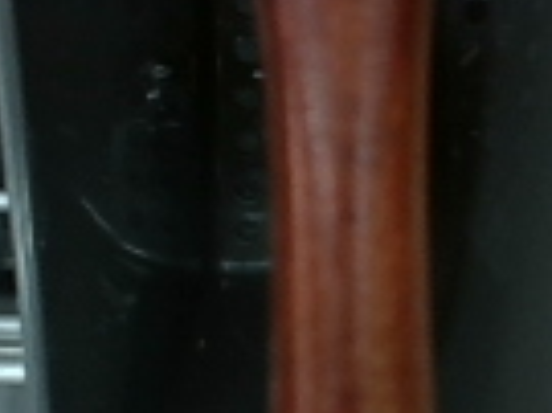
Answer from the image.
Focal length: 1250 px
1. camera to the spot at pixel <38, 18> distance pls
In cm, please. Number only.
11.1
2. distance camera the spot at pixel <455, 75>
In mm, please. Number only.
204
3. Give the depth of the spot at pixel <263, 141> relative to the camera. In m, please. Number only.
0.219
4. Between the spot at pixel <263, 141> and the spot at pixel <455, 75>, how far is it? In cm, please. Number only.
3.6
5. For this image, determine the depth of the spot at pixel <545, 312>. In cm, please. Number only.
13.3
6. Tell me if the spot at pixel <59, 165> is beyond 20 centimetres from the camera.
No.
